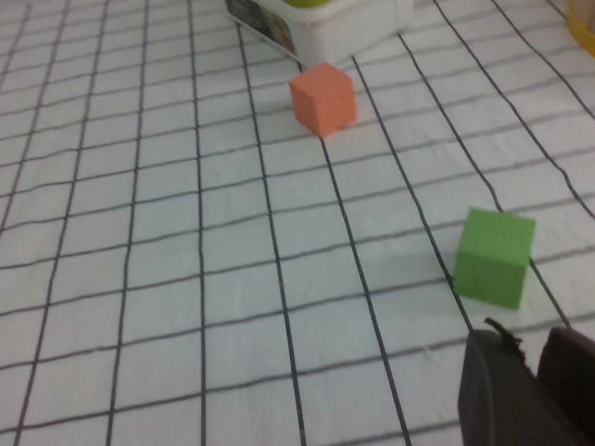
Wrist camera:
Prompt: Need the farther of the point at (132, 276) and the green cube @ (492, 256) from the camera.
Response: The point at (132, 276) is further.

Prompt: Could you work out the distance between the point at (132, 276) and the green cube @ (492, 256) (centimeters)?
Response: 22.2 centimeters

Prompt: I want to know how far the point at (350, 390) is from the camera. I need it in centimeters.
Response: Roughly 28.8 centimeters from the viewpoint.

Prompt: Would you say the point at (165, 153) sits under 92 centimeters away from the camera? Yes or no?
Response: yes

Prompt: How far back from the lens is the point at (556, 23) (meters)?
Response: It's roughly 0.538 meters from the lens.

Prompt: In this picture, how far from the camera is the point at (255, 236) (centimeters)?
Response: The point at (255, 236) sits about 37.9 centimeters away.

